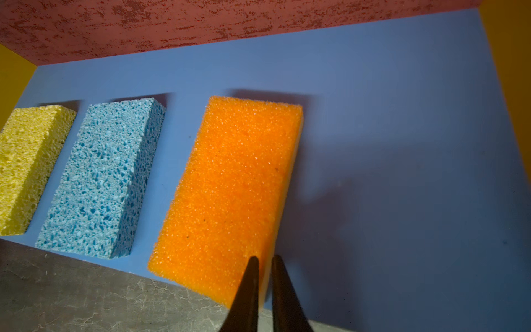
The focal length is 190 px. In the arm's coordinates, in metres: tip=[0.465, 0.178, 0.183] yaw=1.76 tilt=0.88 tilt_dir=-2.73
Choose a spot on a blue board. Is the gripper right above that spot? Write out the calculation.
Blue board: at (404, 241)
Going straight down, the gripper lands at: (269, 263)
Offset right in the image ≈ 0.076 m
Offset up in the image ≈ 0.011 m
Image right, in the arm's axes = (cos(yaw), sin(yaw)) = (cos(1.76), sin(1.76)) = (-0.188, 0.982)
Image up, in the arm's axes = (-sin(yaw), cos(yaw)) = (-0.982, -0.188)
Move = offset right × image right + offset up × image up = 0.076 × (-0.188, 0.982) + 0.011 × (-0.982, -0.188) = (-0.025, 0.073) m
New position = tip + move = (0.465, 0.178) + (-0.025, 0.073) = (0.440, 0.251) m
Distance to move = √((-0.025)² + 0.073²) = 0.077 m
Lined up (within 0.02 m)? 0.077 ≥ 0.02, so no
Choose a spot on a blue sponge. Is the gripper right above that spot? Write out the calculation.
Blue sponge: at (89, 226)
Going straight down, the gripper lands at: (269, 263)
Offset right in the image ≈ -0.131 m
Offset up in the image ≈ 0.022 m
Image right, in the arm's axes = (cos(yaw), sin(yaw)) = (cos(1.76), sin(1.76)) = (-0.188, 0.982)
Image up, in the arm's axes = (-sin(yaw), cos(yaw)) = (-0.982, -0.188)
Move = offset right × image right + offset up × image up = -0.131 × (-0.188, 0.982) + 0.022 × (-0.982, -0.188) = (0.003, -0.133) m
New position = tip + move = (0.465, 0.178) + (0.003, -0.133) = (0.468, 0.045) m
Distance to move = √(0.003² + (-0.133)²) = 0.133 m
Lined up (within 0.02 m)? 0.133 ≥ 0.02, so no
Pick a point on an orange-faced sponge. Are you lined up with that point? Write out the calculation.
Orange-faced sponge: at (220, 227)
Going straight down, the gripper lands at: (269, 263)
Offset right in the image ≈ -0.023 m
Offset up in the image ≈ 0.019 m
Image right, in the arm's axes = (cos(yaw), sin(yaw)) = (cos(1.76), sin(1.76)) = (-0.188, 0.982)
Image up, in the arm's axes = (-sin(yaw), cos(yaw)) = (-0.982, -0.188)
Move = offset right × image right + offset up × image up = -0.023 × (-0.188, 0.982) + 0.019 × (-0.982, -0.188) = (-0.014, -0.026) m
New position = tip + move = (0.465, 0.178) + (-0.014, -0.026) = (0.451, 0.152) m
Distance to move = √((-0.014)² + (-0.026)²) = 0.030 m
Lined up (within 0.02 m)? 0.030 ≥ 0.02, so no
